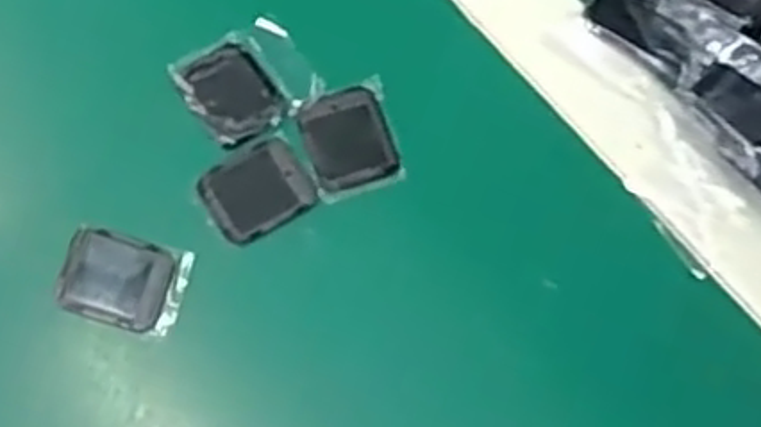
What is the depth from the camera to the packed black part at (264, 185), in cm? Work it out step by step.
Opposite edges: (210, 217), (301, 162)
Physical span parallel to the image plane ~ 4.1 cm
Apparent span = sqrt((301 - 210)**2 + (217 - 162)**2) = 106 px
Focal length ~ 1090 px
Distance from the camera = focal length * physical span / apparent span = 1090 * 4.1 / 106 = 42.2 cm
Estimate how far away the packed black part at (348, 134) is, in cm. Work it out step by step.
Opposite edges: (331, 91), (364, 189)
Physical span parallel to the image plane ~ 4.1 cm
Apparent span = sqrt((364 - 331)**2 + (189 - 91)**2) = 103 px
Distance from the camera = focal length * physical span / apparent span = 1090 * 4.1 / 103 = 43.4 cm
